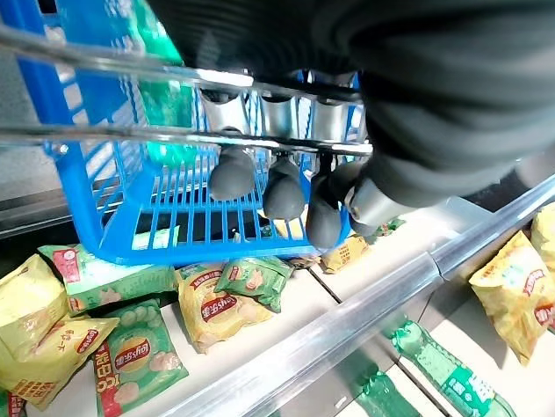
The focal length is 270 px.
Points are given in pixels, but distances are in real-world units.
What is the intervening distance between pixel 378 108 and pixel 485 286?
0.578 m

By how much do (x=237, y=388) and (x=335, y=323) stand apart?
113 mm

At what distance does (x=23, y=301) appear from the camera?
0.339 meters

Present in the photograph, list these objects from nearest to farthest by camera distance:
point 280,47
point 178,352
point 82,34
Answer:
point 280,47, point 82,34, point 178,352

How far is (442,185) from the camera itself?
0.071 meters

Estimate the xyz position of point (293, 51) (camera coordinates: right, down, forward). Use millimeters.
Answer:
(4, -42, 77)

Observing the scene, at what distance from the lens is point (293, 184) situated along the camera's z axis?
13.2 cm

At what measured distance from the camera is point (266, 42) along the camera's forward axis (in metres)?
0.075

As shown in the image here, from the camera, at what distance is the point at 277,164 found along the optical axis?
0.462 feet

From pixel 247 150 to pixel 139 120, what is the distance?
9.80 inches

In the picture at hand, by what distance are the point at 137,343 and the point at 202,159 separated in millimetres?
311

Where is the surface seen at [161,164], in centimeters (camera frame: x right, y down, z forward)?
(-14.5, -5.4, 35.2)

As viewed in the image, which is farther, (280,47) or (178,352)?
(178,352)

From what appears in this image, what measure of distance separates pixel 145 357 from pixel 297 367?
11.58 inches

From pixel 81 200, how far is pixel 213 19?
168 millimetres

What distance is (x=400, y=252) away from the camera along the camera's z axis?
72.1 cm

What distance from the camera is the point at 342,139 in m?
0.136

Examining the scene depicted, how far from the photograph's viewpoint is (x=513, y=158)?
60 millimetres

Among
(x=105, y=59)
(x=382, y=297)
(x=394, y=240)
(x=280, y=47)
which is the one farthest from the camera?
(x=394, y=240)

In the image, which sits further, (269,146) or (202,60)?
(269,146)

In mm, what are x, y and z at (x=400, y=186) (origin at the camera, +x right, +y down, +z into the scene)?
(35, -6, 78)

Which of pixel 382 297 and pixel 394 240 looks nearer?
pixel 382 297

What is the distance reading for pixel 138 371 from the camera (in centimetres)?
40.7
